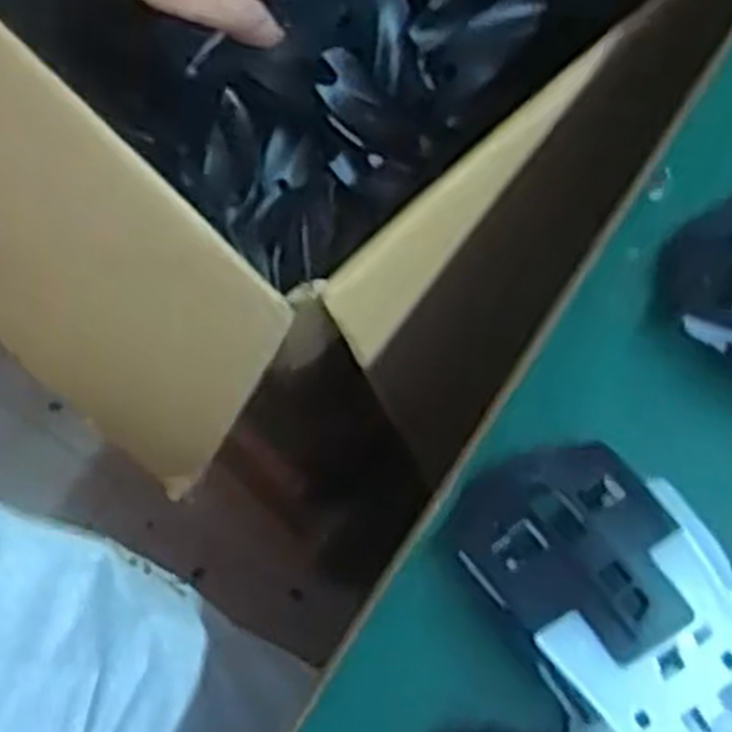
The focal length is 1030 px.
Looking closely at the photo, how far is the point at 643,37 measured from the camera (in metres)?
0.491

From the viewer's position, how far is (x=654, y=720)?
0.913 ft

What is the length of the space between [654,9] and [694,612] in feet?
1.000

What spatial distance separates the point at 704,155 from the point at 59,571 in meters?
0.291

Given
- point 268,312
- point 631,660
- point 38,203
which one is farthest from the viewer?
point 38,203

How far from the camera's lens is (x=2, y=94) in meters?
0.486

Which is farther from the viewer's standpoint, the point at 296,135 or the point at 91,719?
the point at 296,135

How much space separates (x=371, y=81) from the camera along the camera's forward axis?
63.6 cm

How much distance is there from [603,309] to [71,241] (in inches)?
11.28

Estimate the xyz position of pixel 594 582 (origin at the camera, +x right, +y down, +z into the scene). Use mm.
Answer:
(62, 60, 284)

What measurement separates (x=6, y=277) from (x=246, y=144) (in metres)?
0.169

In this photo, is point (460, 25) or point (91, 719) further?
point (460, 25)

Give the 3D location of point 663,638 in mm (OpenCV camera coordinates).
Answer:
(79, 73, 278)

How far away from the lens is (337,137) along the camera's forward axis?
638 millimetres

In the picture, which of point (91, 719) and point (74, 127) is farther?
point (74, 127)

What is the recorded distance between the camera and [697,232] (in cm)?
34.2

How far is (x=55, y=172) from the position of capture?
1.629 feet

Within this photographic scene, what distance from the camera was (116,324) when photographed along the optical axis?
533 mm

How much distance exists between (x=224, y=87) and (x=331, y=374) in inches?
7.31

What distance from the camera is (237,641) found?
42.7 centimetres

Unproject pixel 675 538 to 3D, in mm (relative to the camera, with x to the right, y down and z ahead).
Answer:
(86, 48, 292)

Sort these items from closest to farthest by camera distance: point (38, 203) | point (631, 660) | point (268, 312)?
point (631, 660) < point (268, 312) < point (38, 203)

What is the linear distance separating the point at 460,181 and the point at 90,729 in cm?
27.5
